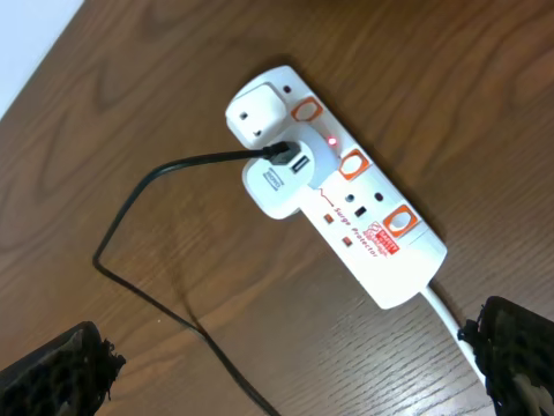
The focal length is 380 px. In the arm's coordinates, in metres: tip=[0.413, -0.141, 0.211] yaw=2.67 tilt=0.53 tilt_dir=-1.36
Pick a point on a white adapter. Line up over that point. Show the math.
White adapter: pixel (276, 184)
Going straight down, the gripper lands at: (370, 246)
Error right in the picture ≈ -0.062 m
Error up in the picture ≈ 0.046 m
Picture right, in the arm's axes = (cos(yaw), sin(yaw)) = (cos(2.67), sin(2.67)) = (-0.891, 0.454)
Picture up, in the arm's axes = (-sin(yaw), cos(yaw)) = (-0.454, -0.891)
Move = error right * picture right + error up * picture up = -0.062 * (-0.891, 0.454) + 0.046 * (-0.454, -0.891) = (0.034, -0.069) m
Goal = tip + move = (0.413, -0.141) + (0.034, -0.069) = (0.447, -0.210) m
Length of the move = sqrt(0.034^2 + (-0.069)^2) = 0.077 m
Lined up before moving (within 0.02 m)? 0.077 >= 0.02, so no
